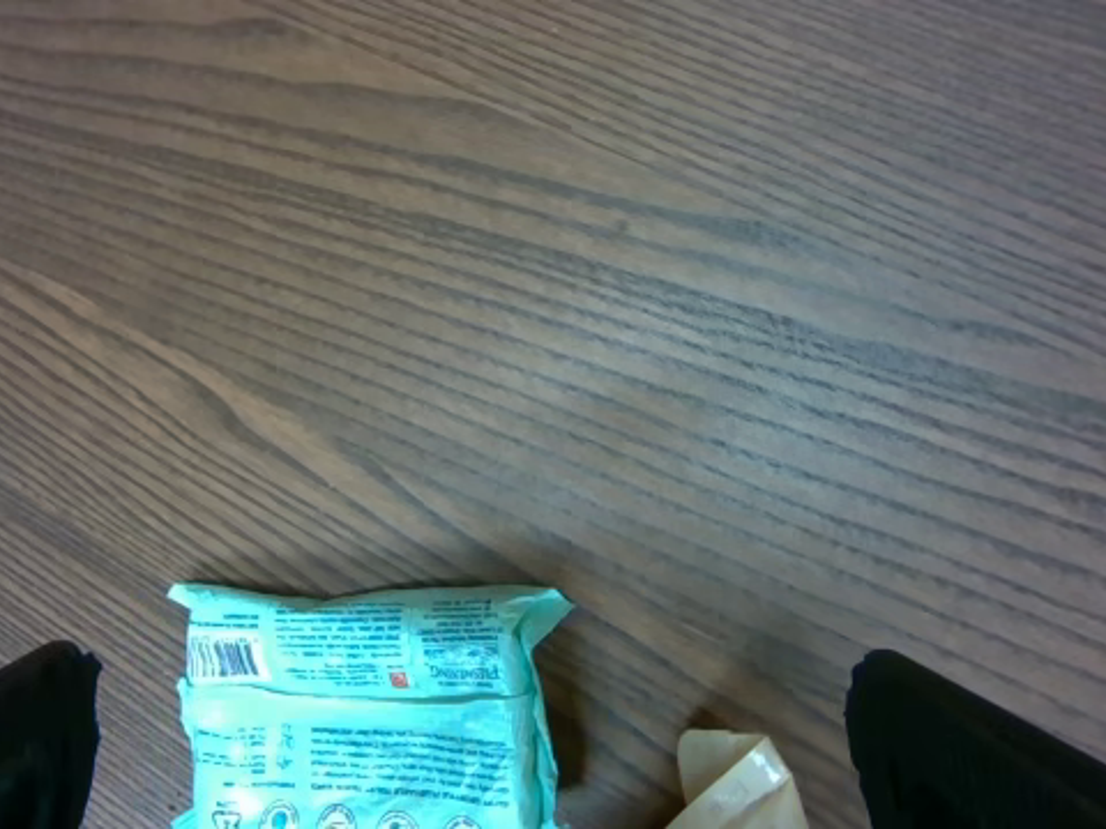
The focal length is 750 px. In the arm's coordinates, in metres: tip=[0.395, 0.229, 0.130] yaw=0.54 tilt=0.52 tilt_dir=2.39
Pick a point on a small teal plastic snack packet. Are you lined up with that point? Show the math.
Small teal plastic snack packet: pixel (362, 698)
Going straight down, the gripper lands at: (563, 554)
Error right in the picture ≈ -0.055 m
Error up in the picture ≈ -0.039 m
Picture right, in the arm's axes = (cos(yaw), sin(yaw)) = (cos(0.54), sin(0.54)) = (0.858, 0.514)
Picture up, in the arm's axes = (-sin(yaw), cos(yaw)) = (-0.514, 0.858)
Move = error right * picture right + error up * picture up = -0.055 * (0.858, 0.514) + (-0.039) * (-0.514, 0.858) = (-0.027, -0.062) m
Goal = tip + move = (0.395, 0.229) + (-0.027, -0.062) = (0.368, 0.167) m
Length of the move = sqrt((-0.027)^2 + (-0.062)^2) = 0.068 m
Lined up (within 0.02 m)? 0.068 >= 0.02, so no
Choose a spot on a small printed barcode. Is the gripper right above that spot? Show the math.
Small printed barcode: pixel (224, 655)
Going straight down, the gripper lands at: (563, 554)
Error right in the picture ≈ -0.102 m
Error up in the picture ≈ -0.031 m
Picture right, in the arm's axes = (cos(yaw), sin(yaw)) = (cos(0.54), sin(0.54)) = (0.858, 0.514)
Picture up, in the arm's axes = (-sin(yaw), cos(yaw)) = (-0.514, 0.858)
Move = error right * picture right + error up * picture up = -0.102 * (0.858, 0.514) + (-0.031) * (-0.514, 0.858) = (-0.072, -0.079) m
Goal = tip + move = (0.395, 0.229) + (-0.072, -0.079) = (0.323, 0.150) m
Length of the move = sqrt((-0.072)^2 + (-0.079)^2) = 0.107 m
Lined up (within 0.02 m)? 0.107 >= 0.02, so no
